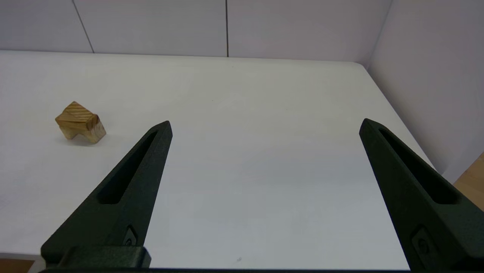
Q1. Hey, how wide's the block at (78, 121)? Give it in centimetres. A rough figure will do.
A1. 8

Q2. What's the depth to the block at (78, 121)? Give it in centimetres. A rough figure will do.
A2. 39

